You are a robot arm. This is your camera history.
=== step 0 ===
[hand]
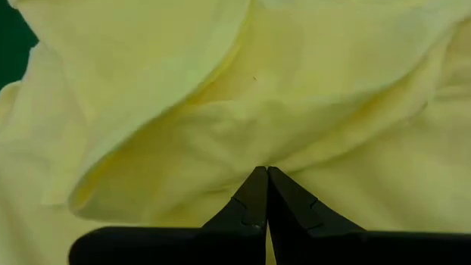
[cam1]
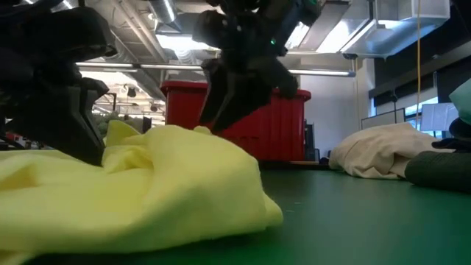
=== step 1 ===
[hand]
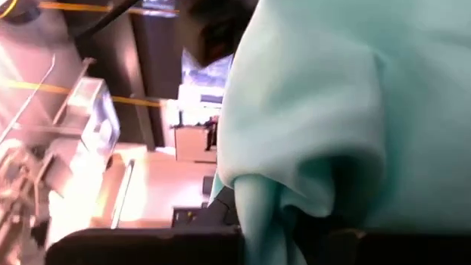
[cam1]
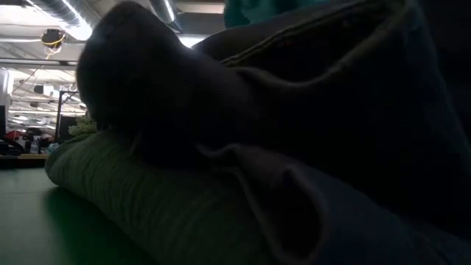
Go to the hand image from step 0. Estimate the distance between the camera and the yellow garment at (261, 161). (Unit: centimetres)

~11.1 centimetres.

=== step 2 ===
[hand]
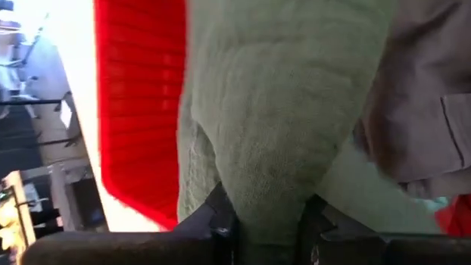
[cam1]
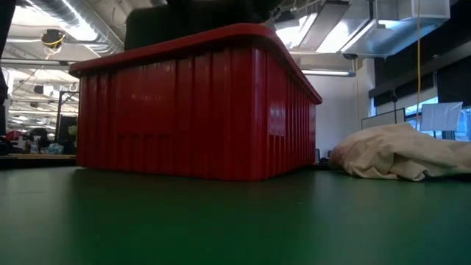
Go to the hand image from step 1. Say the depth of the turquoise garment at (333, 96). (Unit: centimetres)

~6.5 centimetres.

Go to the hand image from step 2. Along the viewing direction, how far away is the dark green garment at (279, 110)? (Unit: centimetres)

~8.4 centimetres.

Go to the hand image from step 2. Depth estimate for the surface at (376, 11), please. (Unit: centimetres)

~8.5 centimetres.

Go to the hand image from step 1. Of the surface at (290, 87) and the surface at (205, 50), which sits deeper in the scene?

The surface at (205, 50).

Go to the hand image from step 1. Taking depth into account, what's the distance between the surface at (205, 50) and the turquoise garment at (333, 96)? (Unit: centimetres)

~15.7 centimetres.

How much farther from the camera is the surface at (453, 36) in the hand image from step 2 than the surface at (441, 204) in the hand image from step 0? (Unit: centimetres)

9.2 centimetres.

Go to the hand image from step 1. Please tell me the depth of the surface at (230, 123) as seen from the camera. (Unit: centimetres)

~7.2 centimetres.

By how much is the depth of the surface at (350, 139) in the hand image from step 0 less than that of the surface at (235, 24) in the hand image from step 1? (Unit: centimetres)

9.9 centimetres.

